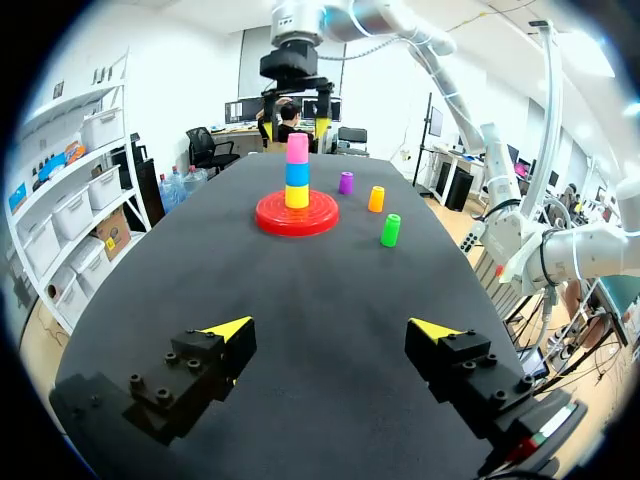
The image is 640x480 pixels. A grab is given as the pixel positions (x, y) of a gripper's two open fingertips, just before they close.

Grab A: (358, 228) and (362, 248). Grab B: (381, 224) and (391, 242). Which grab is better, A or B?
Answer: B

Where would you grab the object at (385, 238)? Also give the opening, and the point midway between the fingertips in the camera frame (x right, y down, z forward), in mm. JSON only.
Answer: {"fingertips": [[383, 224], [398, 242]], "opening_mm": 61, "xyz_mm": [107, -20, 360]}

